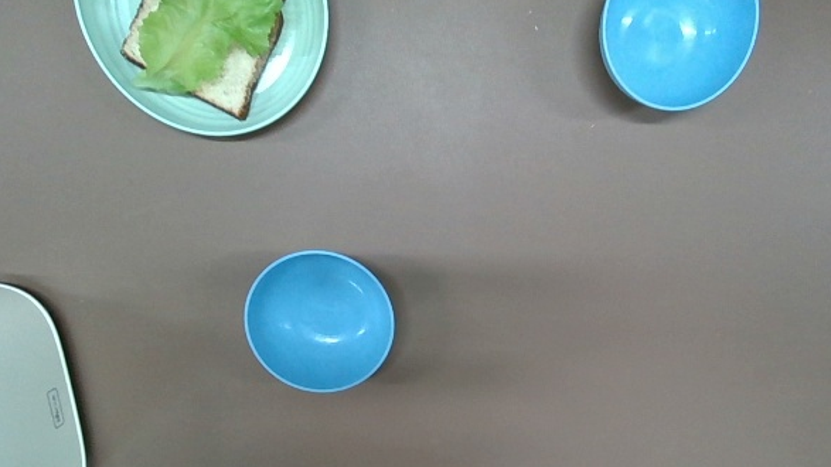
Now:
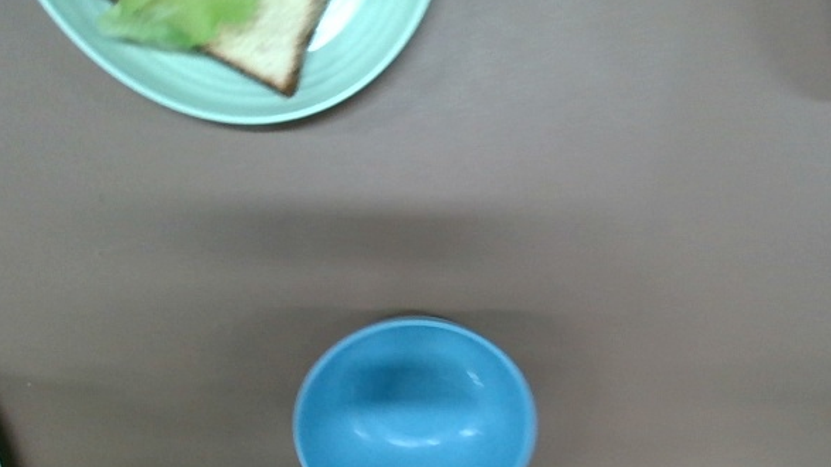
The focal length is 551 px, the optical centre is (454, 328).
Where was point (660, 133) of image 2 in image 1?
[475, 140]
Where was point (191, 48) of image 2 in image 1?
[185, 93]
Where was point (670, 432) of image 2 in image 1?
[505, 341]
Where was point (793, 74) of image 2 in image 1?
[556, 103]
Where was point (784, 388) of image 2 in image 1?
[583, 310]
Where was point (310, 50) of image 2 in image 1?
[255, 93]
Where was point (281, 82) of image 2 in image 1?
[237, 111]
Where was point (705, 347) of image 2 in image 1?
[523, 280]
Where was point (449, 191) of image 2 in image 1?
[344, 177]
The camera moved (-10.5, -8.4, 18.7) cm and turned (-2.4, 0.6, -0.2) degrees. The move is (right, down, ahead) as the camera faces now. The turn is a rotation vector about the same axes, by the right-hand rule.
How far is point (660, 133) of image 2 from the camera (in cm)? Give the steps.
Same point in image 1: (475, 140)
Lens distortion: small
With the camera's turn undone = (475, 140) rotated by (2.4, -0.6, 0.2) degrees = (470, 114)
Shift in x = 470 - 660 = -190 px
Pixels from centre = 470 - 454 = 16 px
Depth = (focal length × move right - pixels from centre × move ahead) / shift = (551 × (-10.5) - 16 × 18.7) / (-190) = (-5785.5 - 299.2) / (-190) = -6084.7 / (-190) = 32.0 cm
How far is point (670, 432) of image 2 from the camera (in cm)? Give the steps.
Same point in image 1: (505, 341)
Lens distortion: small
With the camera's turn undone = (505, 341) rotated by (2.4, -0.6, 0.2) degrees = (499, 318)
Shift in x = 499 - 670 = -171 px
Pixels from centre = 499 - 454 = 45 px
Depth = (focal length × move right - pixels from centre × move ahead) / shift = (551 × (-10.5) - 45 × 18.7) / (-171) = (-5785.5 - 841.5) / (-171) = -6627 / (-171) = 38.8 cm
